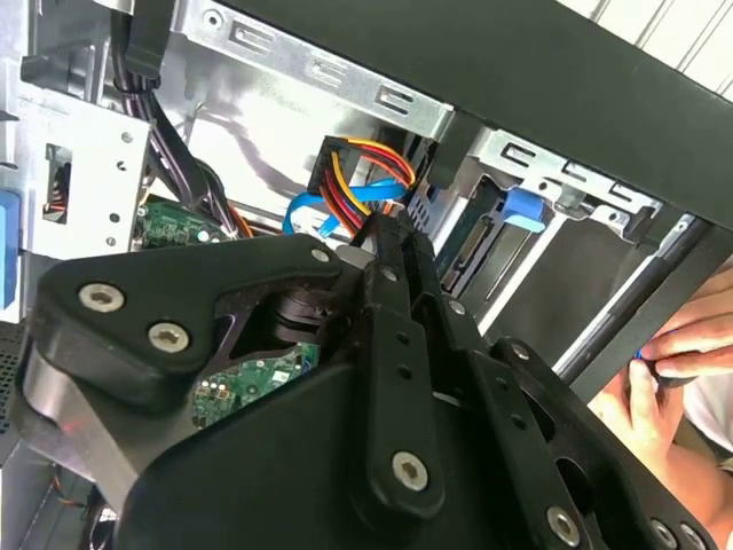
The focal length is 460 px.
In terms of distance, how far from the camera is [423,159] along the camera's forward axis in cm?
23.8

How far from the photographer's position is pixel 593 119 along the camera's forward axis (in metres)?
0.144

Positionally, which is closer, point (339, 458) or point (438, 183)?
point (339, 458)

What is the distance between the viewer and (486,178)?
0.598 ft

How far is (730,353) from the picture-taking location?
1.211 feet

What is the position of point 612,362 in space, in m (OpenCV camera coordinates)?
(0.113, 0.041, 0.205)

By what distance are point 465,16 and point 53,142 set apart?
13.0 cm

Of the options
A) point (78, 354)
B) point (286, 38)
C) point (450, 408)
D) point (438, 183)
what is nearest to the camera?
point (78, 354)

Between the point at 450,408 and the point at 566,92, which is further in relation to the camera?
the point at 566,92

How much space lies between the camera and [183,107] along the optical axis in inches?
9.25

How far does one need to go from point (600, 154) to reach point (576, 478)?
10.6 cm

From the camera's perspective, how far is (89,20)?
0.496ft

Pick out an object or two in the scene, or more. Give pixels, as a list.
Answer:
- disk wire [364, 172]

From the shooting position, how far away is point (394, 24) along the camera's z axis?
0.408ft

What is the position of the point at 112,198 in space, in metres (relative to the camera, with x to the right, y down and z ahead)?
(-0.085, -0.025, 0.153)

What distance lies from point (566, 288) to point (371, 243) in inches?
5.83

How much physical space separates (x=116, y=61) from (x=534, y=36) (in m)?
0.132

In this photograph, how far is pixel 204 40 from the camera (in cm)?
12.3
